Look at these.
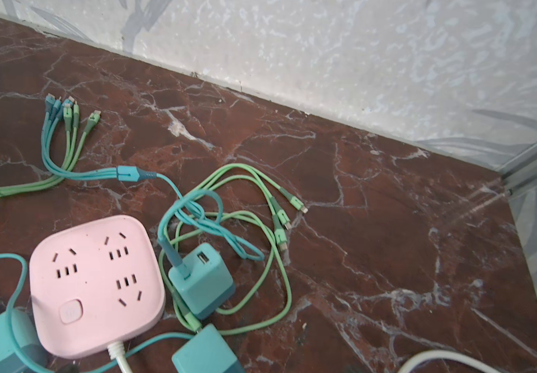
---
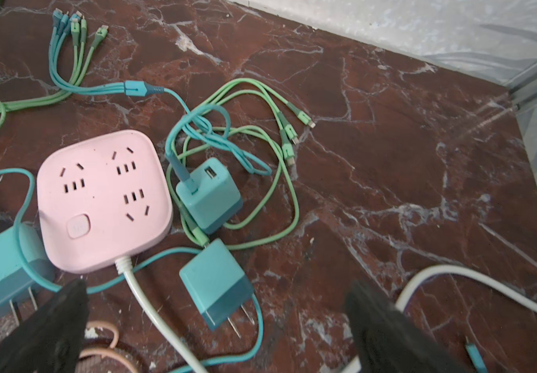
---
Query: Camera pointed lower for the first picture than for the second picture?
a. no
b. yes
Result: a. no
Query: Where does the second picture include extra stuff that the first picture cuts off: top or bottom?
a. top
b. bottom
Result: b. bottom
